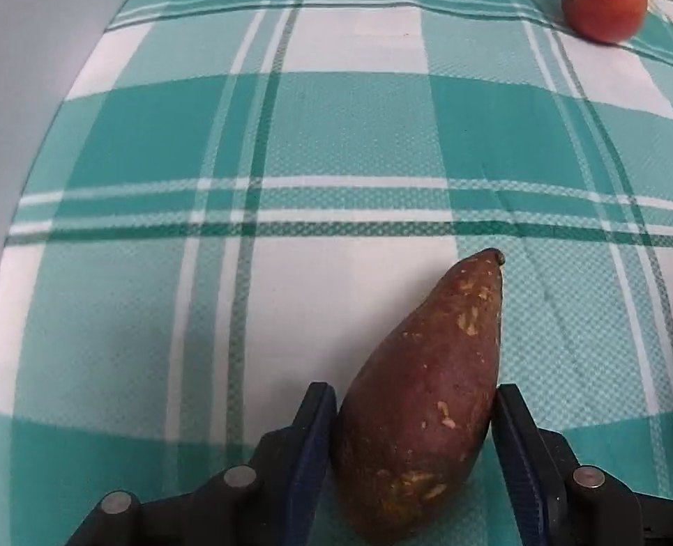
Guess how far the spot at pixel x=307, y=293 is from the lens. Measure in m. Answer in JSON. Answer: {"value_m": 0.153}
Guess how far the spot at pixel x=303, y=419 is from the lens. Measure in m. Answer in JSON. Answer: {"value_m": 0.099}
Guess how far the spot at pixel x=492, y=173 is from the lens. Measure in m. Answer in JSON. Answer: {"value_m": 0.175}
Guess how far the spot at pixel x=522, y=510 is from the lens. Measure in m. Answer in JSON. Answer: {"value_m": 0.075}
